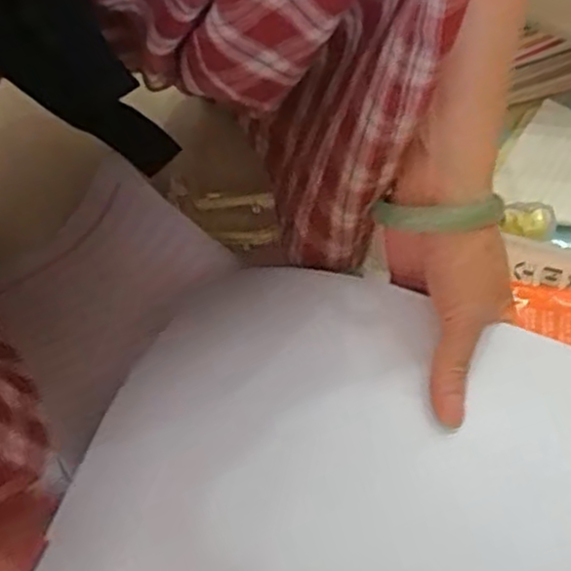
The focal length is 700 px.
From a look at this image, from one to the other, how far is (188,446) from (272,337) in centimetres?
8.4

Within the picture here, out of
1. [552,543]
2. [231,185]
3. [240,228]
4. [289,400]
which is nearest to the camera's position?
[552,543]

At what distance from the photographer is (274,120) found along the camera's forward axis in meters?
0.485

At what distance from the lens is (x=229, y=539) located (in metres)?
0.389

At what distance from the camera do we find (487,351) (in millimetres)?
376

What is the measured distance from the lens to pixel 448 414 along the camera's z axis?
36.4 centimetres

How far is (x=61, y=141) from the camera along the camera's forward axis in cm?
71.7

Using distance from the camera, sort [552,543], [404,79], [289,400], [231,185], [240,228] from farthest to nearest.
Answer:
[231,185] > [240,228] > [289,400] > [552,543] > [404,79]

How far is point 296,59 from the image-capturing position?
315 millimetres

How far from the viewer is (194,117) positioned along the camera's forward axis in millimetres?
642

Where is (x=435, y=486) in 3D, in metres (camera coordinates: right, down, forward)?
(0.080, 0.107, 0.363)

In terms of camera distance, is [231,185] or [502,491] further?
[231,185]

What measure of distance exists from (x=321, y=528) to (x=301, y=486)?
0.026 m

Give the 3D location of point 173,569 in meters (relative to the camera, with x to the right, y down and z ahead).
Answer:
(-0.064, 0.163, 0.394)

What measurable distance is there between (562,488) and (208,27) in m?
0.276

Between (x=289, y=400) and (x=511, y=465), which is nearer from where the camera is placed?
(x=511, y=465)

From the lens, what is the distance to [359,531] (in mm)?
365

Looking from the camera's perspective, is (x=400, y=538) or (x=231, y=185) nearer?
(x=400, y=538)

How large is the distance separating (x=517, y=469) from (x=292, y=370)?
13.9 centimetres

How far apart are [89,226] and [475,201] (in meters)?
0.308

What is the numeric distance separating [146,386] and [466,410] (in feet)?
0.669

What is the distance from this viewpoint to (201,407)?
0.431 metres

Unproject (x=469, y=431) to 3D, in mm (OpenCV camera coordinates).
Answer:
(100, 79, 368)
